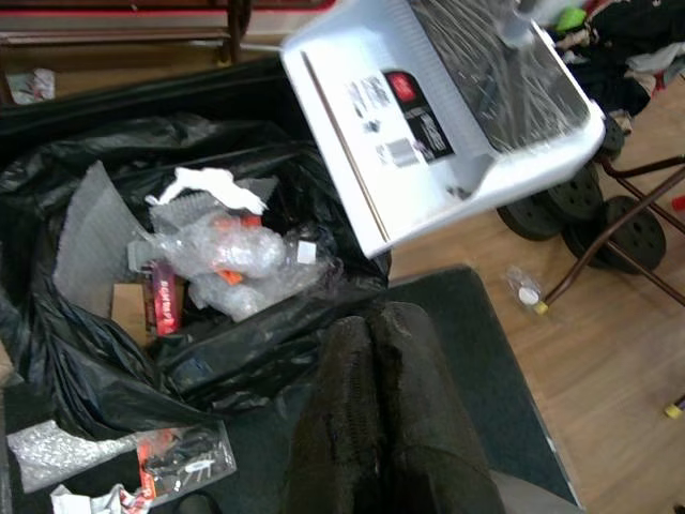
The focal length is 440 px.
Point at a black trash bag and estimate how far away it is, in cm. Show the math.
Location: (225, 366)
Edge pixels: (122, 120), (240, 412)
Size in the image = sqrt((240 - 122)**2 + (412 - 120)**2) = 315 px
Real size ~ 41.7 cm
Distance from the camera = focal length * real size / size in the image = 440 * 41.7 / 315 = 58.2 cm
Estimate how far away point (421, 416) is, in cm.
6.4
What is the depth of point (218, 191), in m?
0.61
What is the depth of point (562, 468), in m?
0.91
